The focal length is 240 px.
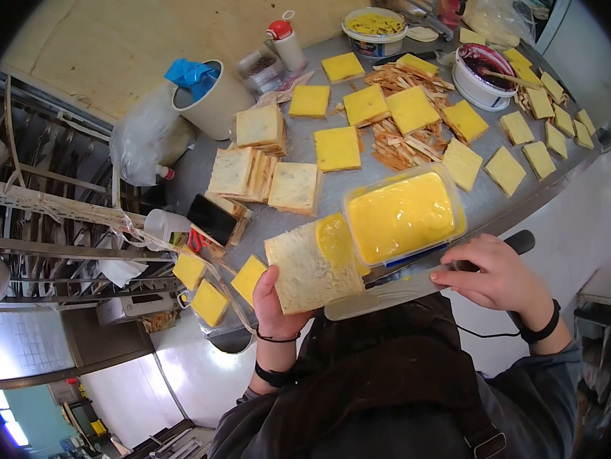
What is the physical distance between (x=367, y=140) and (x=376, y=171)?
9.1 cm

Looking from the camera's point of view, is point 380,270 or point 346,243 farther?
point 380,270

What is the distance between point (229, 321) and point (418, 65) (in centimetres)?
90.3

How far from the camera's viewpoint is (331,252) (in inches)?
11.25

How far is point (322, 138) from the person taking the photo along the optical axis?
0.566m

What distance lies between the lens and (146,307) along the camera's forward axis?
3.844ft

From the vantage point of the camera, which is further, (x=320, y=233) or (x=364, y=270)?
(x=364, y=270)

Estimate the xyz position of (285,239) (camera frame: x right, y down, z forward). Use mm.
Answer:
(-26, 12, 302)

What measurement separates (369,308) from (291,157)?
1.584 feet

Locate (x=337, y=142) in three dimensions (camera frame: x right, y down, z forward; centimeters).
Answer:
(7.9, -21.7, 55.4)

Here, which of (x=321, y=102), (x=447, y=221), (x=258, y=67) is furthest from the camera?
(x=258, y=67)

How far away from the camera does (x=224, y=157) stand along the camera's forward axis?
1.713 ft

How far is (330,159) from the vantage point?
563 millimetres

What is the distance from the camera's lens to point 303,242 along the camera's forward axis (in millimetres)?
298

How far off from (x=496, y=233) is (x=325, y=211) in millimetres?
469

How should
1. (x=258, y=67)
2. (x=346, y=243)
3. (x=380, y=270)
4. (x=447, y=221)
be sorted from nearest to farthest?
(x=346, y=243) → (x=447, y=221) → (x=380, y=270) → (x=258, y=67)

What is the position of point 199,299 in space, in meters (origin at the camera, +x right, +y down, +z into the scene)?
(-0.320, 0.208, 0.633)

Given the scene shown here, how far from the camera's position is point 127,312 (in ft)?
3.333

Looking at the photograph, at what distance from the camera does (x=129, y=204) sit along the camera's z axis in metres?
0.653

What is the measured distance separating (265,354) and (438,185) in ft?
1.599

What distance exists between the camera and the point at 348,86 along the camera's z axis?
603 millimetres

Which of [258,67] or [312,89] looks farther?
[258,67]

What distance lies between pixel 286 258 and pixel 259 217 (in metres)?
0.346
